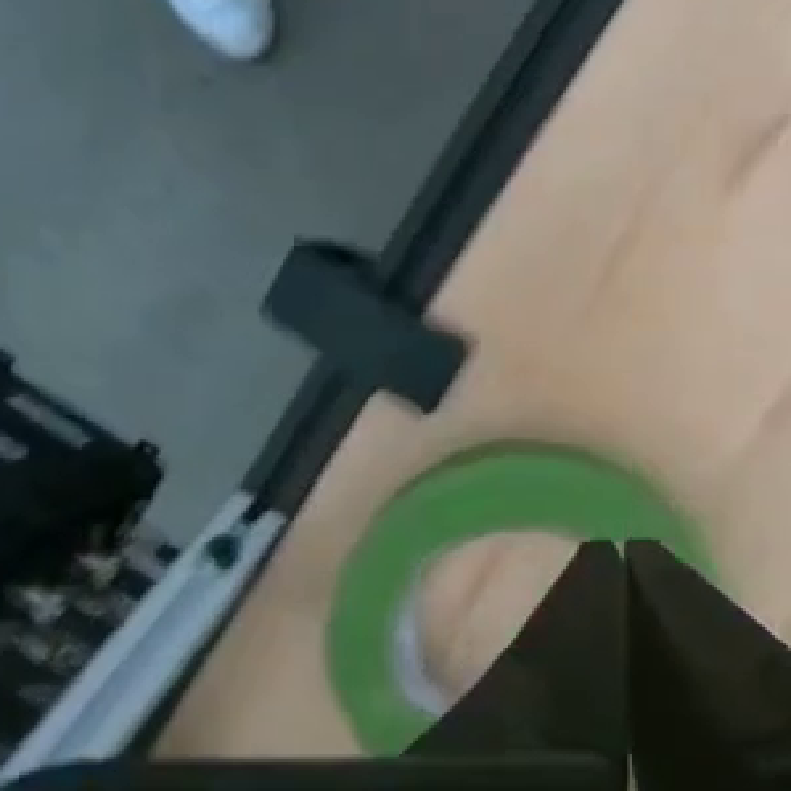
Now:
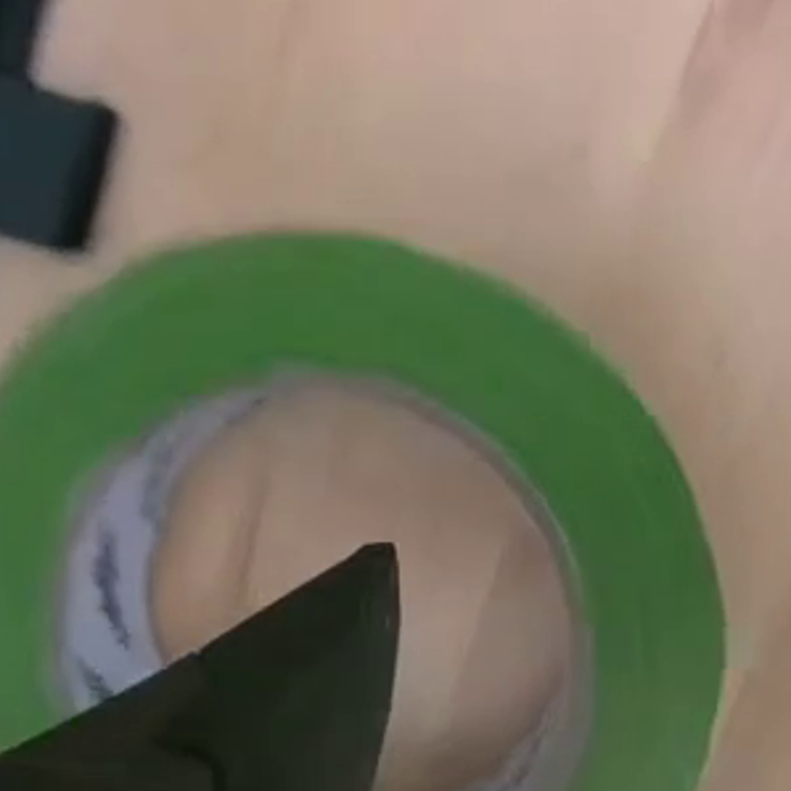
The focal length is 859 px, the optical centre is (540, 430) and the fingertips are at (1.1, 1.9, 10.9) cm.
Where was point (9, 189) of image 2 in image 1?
[404, 374]
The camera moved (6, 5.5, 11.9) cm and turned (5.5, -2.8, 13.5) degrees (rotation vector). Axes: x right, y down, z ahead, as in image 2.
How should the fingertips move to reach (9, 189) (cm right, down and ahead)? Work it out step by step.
In image 1: (404, 374)
Lens distortion: small
Without the rotation = (404, 374) rotated by (-5.5, 2.8, -13.5) degrees = (447, 484)
Shift in x = 447 - 9 = 438 px
Pixels from centre = 447 - 540 = -93 px
Depth = (focal length * move right - pixels from centre * move ahead) / shift = (859 * 6 - (-93) * 11.9) / 438 = (5154 - (-1106.7)) / 438 = 6260.7 / 438 = 14.3 cm
Right of the camera = (x - centre x) * depth / focal length = (9 - 540) * 14.3 / 859 = -8.8 cm
Down from the camera = (y - centre y) * depth / focal length = (189 - 430) * 14.3 / 859 = -4.0 cm
Offset = (right, down, depth) - fingertips = (-8.8, -4.0, 14.3) - (1.1, 1.9, 10.9) = (-9.9, -5.9, 3.4) cm
Between the fingers? no
